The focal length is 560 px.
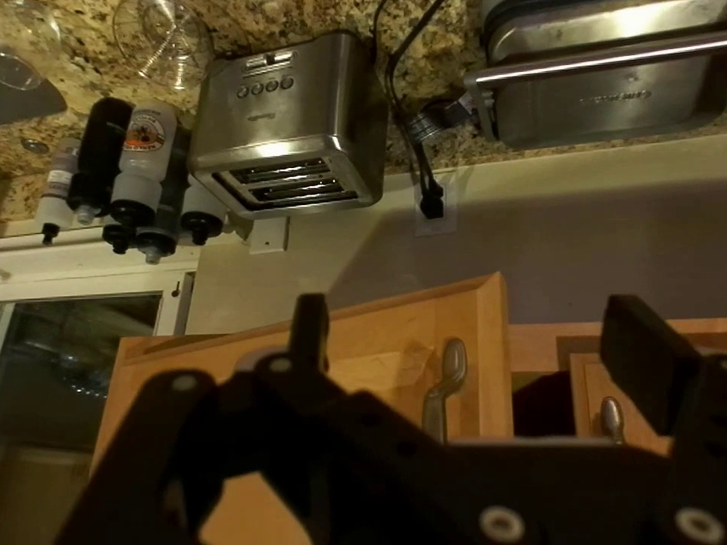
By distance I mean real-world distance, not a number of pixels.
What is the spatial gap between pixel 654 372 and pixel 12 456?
55.41 inches

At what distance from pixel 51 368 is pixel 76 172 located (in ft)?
1.773

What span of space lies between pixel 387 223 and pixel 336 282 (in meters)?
0.130

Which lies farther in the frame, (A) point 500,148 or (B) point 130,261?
(B) point 130,261

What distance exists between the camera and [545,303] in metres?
0.792

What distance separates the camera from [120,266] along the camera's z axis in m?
1.152

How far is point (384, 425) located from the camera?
0.299 feet

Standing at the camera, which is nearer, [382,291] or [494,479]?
[494,479]

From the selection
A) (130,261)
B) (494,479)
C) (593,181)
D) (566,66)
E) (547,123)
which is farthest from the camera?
(130,261)

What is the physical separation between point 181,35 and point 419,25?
0.335 meters

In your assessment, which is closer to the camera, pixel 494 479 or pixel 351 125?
pixel 494 479

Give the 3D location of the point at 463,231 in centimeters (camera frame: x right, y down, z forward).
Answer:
(15.8, -6.5, 87.6)

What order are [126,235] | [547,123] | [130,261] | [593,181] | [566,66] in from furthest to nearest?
[130,261] > [126,235] > [593,181] > [547,123] > [566,66]

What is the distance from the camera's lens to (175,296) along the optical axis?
1.086m

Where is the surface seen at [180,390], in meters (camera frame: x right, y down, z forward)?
(-0.035, 0.023, 0.107)

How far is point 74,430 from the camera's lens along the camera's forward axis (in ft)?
3.947

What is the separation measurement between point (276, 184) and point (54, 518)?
0.878 m

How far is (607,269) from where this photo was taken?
2.560 feet

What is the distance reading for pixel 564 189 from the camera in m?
0.844

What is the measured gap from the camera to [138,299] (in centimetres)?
117.0

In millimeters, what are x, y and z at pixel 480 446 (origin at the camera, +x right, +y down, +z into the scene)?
(20, 30, 96)

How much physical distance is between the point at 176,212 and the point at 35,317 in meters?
0.596

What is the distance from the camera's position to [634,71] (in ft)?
2.039
